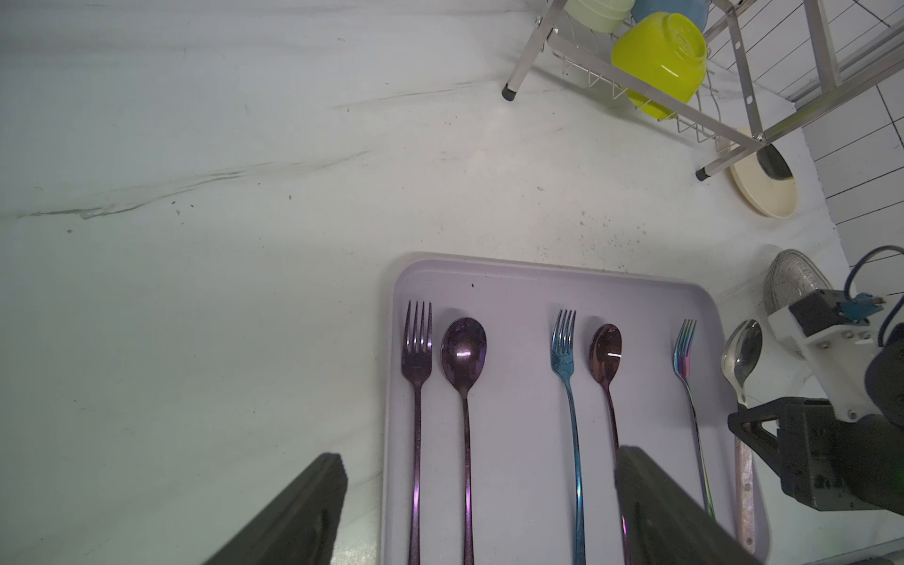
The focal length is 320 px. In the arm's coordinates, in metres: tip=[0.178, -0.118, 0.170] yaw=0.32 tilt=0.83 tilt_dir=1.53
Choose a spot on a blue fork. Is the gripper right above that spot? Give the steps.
Blue fork: pixel (563, 332)
Spot straight below the gripper: (380, 415)
Offset right in the image ≈ 0.167 m
Offset up in the image ≈ 0.064 m
Image right, in the arm's axes = (cos(yaw), sin(yaw)) = (cos(0.32), sin(0.32)) = (0.949, 0.315)
Image up, in the arm's axes = (-sin(yaw), cos(yaw)) = (-0.315, 0.949)
Move = offset right × image right + offset up × image up = 0.167 × (0.949, 0.315) + 0.064 × (-0.315, 0.949) = (0.138, 0.113) m
Target = tip + move = (0.178, -0.118) + (0.138, 0.113) = (0.316, -0.005) m
Length of the move = √(0.138² + 0.113²) = 0.178 m
Lined up (within 0.02 m)? 0.178 ≥ 0.02, so no
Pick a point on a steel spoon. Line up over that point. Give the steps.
Steel spoon: pixel (463, 350)
Spot straight below the gripper: (380, 415)
Offset right in the image ≈ 0.059 m
Offset up in the image ≈ 0.044 m
Image right, in the arm's axes = (cos(yaw), sin(yaw)) = (cos(0.32), sin(0.32)) = (0.949, 0.315)
Image up, in the arm's axes = (-sin(yaw), cos(yaw)) = (-0.315, 0.949)
Move = offset right × image right + offset up × image up = 0.059 × (0.949, 0.315) + 0.044 × (-0.315, 0.949) = (0.042, 0.060) m
Target = tip + move = (0.178, -0.118) + (0.042, 0.060) = (0.220, -0.058) m
Length of the move = √(0.042² + 0.060²) = 0.073 m
Already lined up (within 0.02 m)? 0.073 ≥ 0.02, so no
